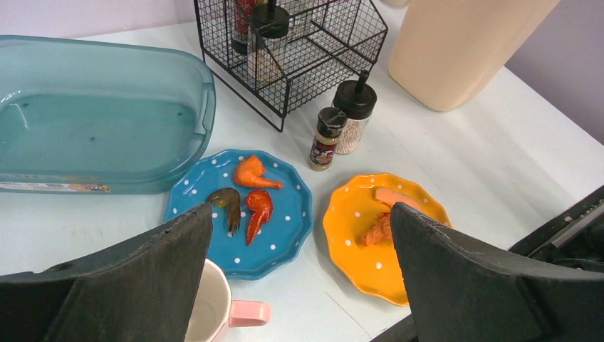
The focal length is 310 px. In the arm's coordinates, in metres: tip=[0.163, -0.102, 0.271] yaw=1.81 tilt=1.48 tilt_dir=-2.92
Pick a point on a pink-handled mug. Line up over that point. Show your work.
Pink-handled mug: at (214, 313)
Where the gripper would land: (273, 313)
Error right in the image: about -0.056 m
Error up in the image: about -0.020 m
Image right, in the arm's axes = (cos(yaw), sin(yaw)) = (cos(1.81), sin(1.81)) = (-0.237, 0.972)
Image up, in the arm's axes = (-sin(yaw), cos(yaw)) = (-0.972, -0.237)
Move = error right * image right + error up * image up = -0.056 * (-0.237, 0.972) + (-0.020) * (-0.972, -0.237) = (0.033, -0.050) m
Goal = tip + move = (0.163, -0.102) + (0.033, -0.050) = (0.196, -0.152) m
Length of the move = sqrt(0.033^2 + (-0.050)^2) = 0.060 m
Lined up before the move (within 0.02 m)? 0.060 >= 0.02, so no
